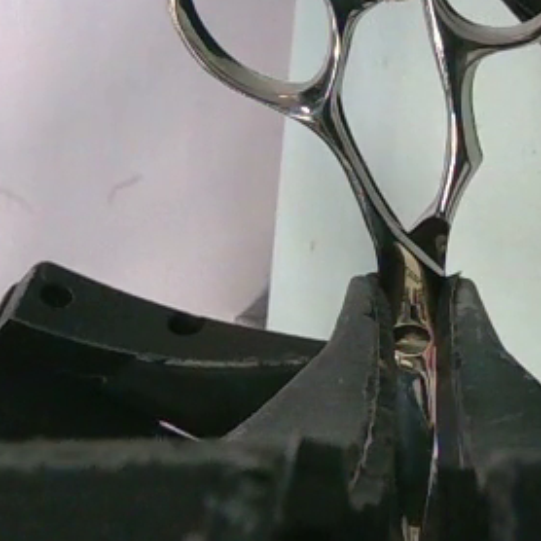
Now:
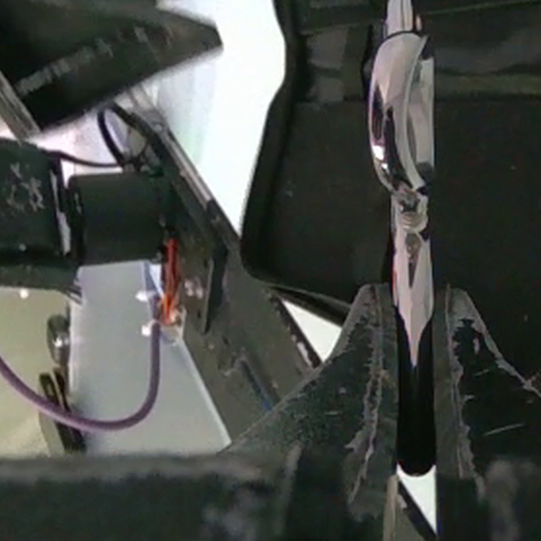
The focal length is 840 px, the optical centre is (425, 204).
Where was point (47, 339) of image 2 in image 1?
out of view
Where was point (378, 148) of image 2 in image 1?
moved
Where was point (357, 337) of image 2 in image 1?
on the gripper
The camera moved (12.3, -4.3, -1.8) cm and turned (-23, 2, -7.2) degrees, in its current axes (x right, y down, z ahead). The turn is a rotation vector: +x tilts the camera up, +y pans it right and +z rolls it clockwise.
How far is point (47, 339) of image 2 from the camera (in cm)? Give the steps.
In image 1: out of view, so can't triangulate
Estimated depth ≈ 100.3 cm
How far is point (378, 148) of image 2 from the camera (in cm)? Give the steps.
In image 1: it moved, so can't triangulate
Estimated depth ≈ 12.3 cm
